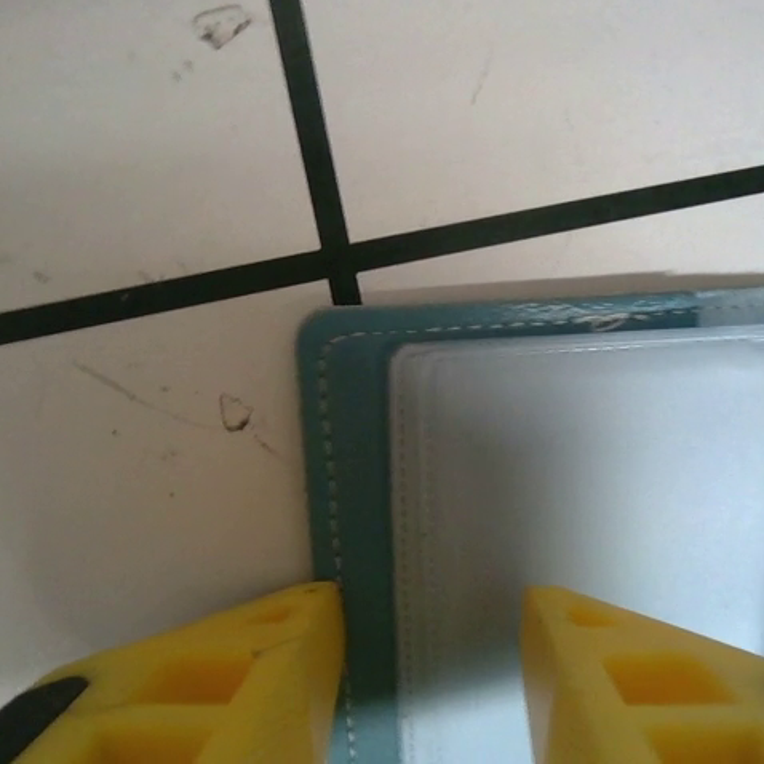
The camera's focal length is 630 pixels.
Query: Give me the range from the camera to the thin slanting scratch at pixel (x=93, y=373). Round it.
Result: 3 inches.
Query: What direction, left or right, puts the gripper in line with the thin slanting scratch at pixel (x=93, y=373)?
Result: Left.
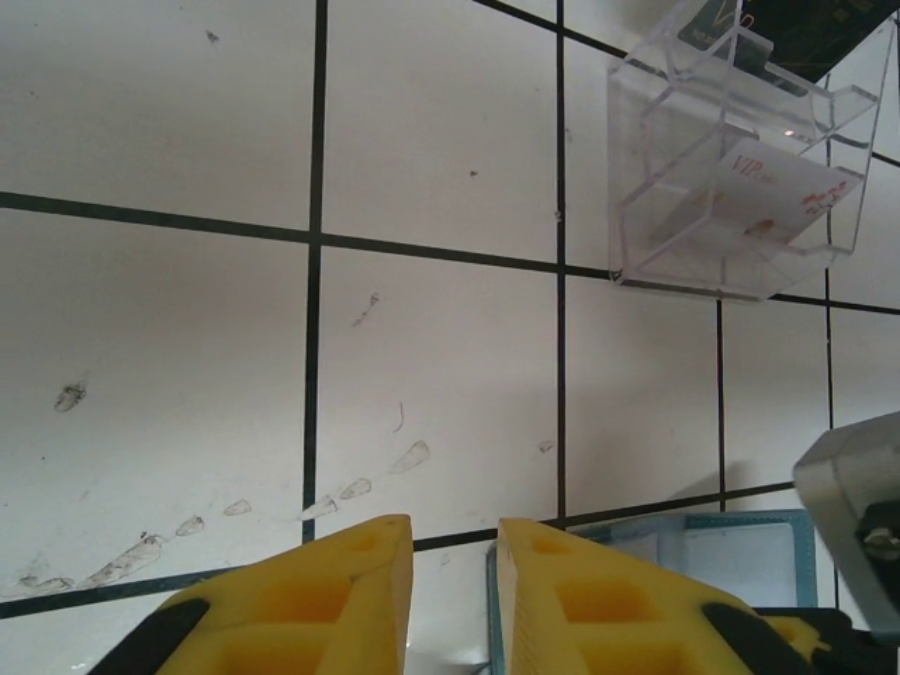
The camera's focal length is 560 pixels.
Query: Give me the range from the camera to the pale whitish credit card at pixel (x=769, y=193). Round it.
Result: 9 inches.
Query: What direction, left or right, puts the gripper in line with the pale whitish credit card at pixel (x=769, y=193)?
Result: Right.
